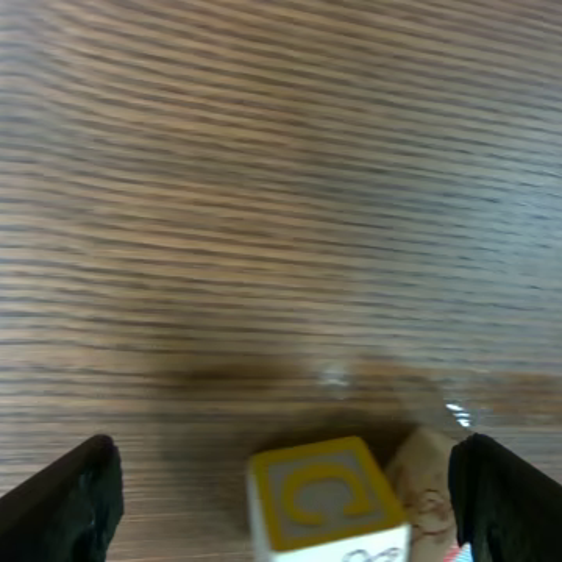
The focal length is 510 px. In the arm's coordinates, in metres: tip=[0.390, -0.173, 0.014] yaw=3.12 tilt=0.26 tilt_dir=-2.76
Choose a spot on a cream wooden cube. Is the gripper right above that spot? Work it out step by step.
Cream wooden cube: at (327, 515)
Spot straight below the gripper: (265, 389)
Offset right in the image ≈ 0.008 m
Offset up in the image ≈ -0.019 m
Image right, in the arm's axes = (cos(yaw), sin(yaw)) = (cos(3.12), sin(3.12)) = (-1.000, 0.022)
Image up, in the arm's axes = (-sin(yaw), cos(yaw)) = (-0.022, -1.000)
Move = offset right × image right + offset up × image up = 0.008 × (-1.000, 0.022) + (-0.019) × (-0.022, -1.000) = (-0.008, 0.019) m
New position = tip + move = (0.390, -0.173) + (-0.008, 0.019) = (0.382, -0.154) m
Distance to move = √((-0.008)² + 0.019²) = 0.021 m
Lined up (within 0.02 m)? 0.021 ≥ 0.02, so no
